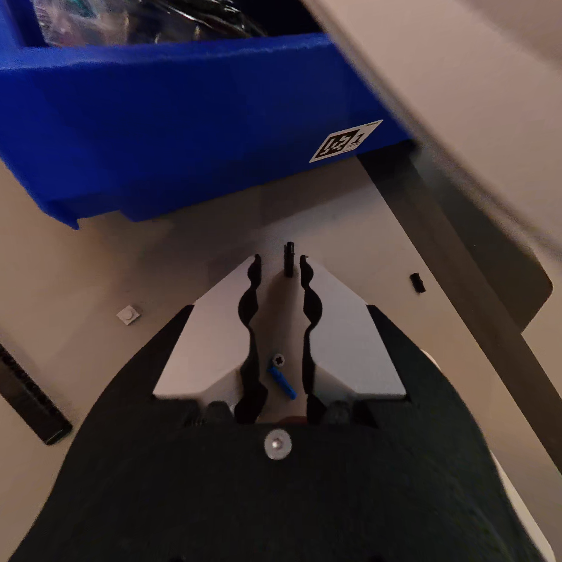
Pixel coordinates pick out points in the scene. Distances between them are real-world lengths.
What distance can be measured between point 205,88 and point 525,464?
1.067 ft

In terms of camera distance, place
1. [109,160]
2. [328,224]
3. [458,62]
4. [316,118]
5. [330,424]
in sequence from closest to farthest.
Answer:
1. [458,62]
2. [330,424]
3. [109,160]
4. [316,118]
5. [328,224]

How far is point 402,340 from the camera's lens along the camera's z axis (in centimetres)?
7.9

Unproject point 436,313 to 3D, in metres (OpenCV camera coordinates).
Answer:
(0.126, 0.026, 0.191)

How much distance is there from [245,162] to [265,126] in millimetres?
27

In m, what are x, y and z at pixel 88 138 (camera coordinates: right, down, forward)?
(-0.050, -0.037, 0.062)

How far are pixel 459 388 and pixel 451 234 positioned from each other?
0.419ft

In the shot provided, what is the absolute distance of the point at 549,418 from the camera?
20.8cm

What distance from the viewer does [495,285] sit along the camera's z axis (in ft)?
0.699

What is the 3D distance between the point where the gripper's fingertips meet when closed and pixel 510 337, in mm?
221

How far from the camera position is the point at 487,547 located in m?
0.038

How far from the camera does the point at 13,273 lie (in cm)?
11.9

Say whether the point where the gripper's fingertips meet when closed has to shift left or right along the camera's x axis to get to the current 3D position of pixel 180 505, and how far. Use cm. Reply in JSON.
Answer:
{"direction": "left", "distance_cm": 1.8}

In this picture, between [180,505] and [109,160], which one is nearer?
[180,505]

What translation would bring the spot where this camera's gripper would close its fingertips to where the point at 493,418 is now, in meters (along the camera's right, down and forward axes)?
(0.172, 0.126, 0.038)

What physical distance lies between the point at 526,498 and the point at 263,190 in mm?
315

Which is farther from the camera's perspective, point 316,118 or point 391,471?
point 316,118

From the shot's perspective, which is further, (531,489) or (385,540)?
(531,489)

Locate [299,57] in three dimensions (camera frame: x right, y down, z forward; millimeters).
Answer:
(5, -60, 63)

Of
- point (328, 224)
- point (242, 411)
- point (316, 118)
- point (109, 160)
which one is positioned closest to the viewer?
point (109, 160)

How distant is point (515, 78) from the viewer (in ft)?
0.098

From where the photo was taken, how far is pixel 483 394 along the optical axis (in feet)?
0.629

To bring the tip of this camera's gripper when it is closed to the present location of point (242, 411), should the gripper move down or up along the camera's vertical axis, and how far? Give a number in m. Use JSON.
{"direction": "down", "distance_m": 0.092}

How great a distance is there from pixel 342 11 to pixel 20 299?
0.558 ft

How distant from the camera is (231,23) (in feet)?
0.219

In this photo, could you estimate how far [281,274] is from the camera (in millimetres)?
159

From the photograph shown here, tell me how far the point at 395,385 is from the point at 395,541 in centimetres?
3.3
